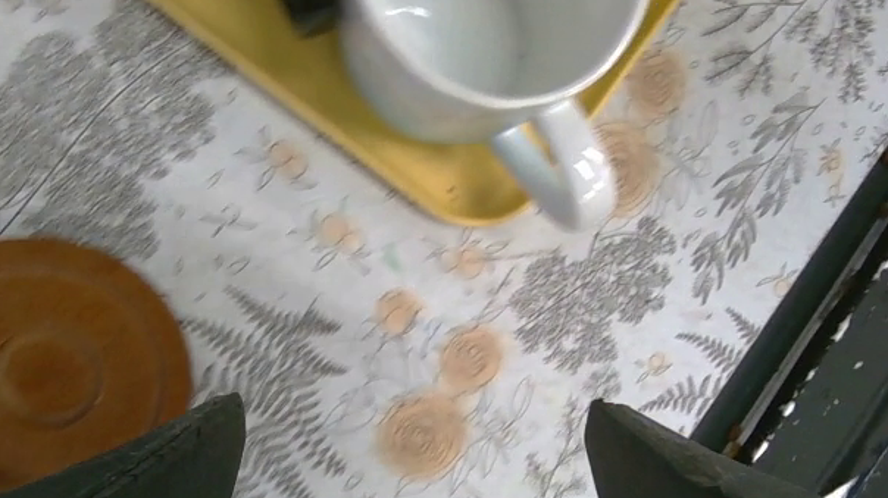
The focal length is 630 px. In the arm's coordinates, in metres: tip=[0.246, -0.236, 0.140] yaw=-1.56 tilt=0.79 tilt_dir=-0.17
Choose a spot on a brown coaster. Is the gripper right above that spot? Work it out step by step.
Brown coaster: at (37, 367)
Where the gripper would land: (367, 352)
Error right in the image ≈ -0.130 m
Error up in the image ≈ -0.003 m
Image right, in the arm's axes = (cos(yaw), sin(yaw)) = (cos(-1.56), sin(-1.56)) = (0.011, -1.000)
Image up, in the arm's axes = (-sin(yaw), cos(yaw)) = (1.000, 0.011)
Move = error right * image right + error up * image up = -0.130 * (0.011, -1.000) + (-0.003) * (1.000, 0.011) = (-0.004, 0.130) m
Goal = tip + move = (0.246, -0.236) + (-0.004, 0.130) = (0.242, -0.106) m
Distance to move = sqrt((-0.004)^2 + 0.130^2) = 0.130 m
Lined up (within 0.02 m)? 0.130 >= 0.02, so no
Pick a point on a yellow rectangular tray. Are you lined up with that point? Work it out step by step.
Yellow rectangular tray: at (453, 178)
Where the gripper would land: (367, 352)
Error right in the image ≈ 0.036 m
Error up in the image ≈ 0.074 m
Image right, in the arm's axes = (cos(yaw), sin(yaw)) = (cos(-1.56), sin(-1.56)) = (0.011, -1.000)
Image up, in the arm's axes = (-sin(yaw), cos(yaw)) = (1.000, 0.011)
Move = error right * image right + error up * image up = 0.036 * (0.011, -1.000) + 0.074 * (1.000, 0.011) = (0.074, -0.035) m
Goal = tip + move = (0.246, -0.236) + (0.074, -0.035) = (0.320, -0.271) m
Distance to move = sqrt(0.074^2 + (-0.035)^2) = 0.082 m
Lined up (within 0.02 m)? 0.082 >= 0.02, so no
